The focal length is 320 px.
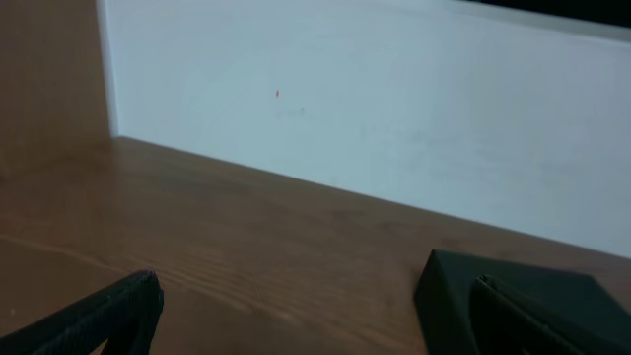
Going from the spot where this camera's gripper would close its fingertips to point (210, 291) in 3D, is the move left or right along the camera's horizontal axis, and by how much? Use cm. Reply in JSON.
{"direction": "left", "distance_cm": 12.6}

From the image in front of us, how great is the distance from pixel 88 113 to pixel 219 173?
0.279m

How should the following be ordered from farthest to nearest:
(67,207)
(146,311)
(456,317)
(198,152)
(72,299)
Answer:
(198,152)
(67,207)
(72,299)
(456,317)
(146,311)

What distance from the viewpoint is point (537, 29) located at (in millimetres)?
490

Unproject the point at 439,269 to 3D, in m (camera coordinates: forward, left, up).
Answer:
(0.354, -0.135, -0.102)

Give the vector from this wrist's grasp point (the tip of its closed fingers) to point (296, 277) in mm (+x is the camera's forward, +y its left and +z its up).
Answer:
(326, 27, -97)

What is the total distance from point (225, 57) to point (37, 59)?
290 millimetres

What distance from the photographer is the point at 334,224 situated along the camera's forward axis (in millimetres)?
549

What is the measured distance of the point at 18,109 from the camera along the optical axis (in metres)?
0.493

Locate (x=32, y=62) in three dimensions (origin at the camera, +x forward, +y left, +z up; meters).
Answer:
(0.497, 0.448, 0.181)

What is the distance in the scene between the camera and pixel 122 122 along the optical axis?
70.5cm

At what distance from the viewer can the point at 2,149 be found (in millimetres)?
484

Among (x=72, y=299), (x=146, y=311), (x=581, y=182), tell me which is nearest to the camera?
(x=146, y=311)

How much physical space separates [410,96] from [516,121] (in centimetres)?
18.5

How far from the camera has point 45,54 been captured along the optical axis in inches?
20.27

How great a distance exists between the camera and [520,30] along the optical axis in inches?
19.45

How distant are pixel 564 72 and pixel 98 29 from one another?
2.702 feet

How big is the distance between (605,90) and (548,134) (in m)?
0.099

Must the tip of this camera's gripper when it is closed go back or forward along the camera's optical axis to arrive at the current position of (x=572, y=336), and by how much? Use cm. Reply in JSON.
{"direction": "back", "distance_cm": 3.5}

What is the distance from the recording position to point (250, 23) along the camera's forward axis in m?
0.563

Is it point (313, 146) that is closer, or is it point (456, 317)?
point (456, 317)

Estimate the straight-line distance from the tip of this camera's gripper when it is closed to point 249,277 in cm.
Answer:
33.7

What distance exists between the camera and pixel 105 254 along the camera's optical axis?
398 mm

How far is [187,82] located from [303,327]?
0.514m

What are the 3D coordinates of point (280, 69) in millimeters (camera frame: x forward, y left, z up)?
(587, 68, 199)

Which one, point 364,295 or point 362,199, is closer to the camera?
point 364,295

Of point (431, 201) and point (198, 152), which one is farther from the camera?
point (198, 152)
